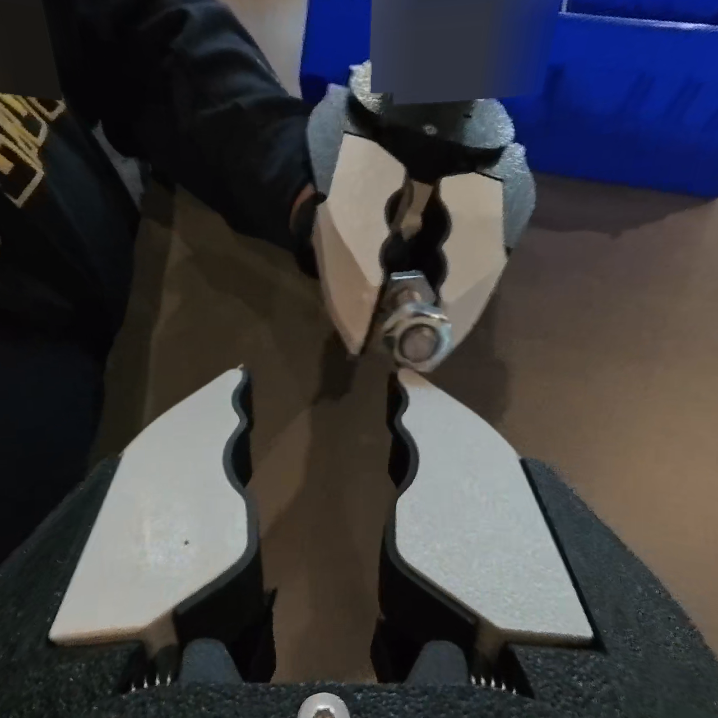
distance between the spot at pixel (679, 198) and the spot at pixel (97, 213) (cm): 37.6
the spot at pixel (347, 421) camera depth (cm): 26.4
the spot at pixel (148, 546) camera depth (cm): 6.7
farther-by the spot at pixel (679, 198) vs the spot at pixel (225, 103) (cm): 5.3
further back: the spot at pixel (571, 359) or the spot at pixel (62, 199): spot at pixel (571, 359)
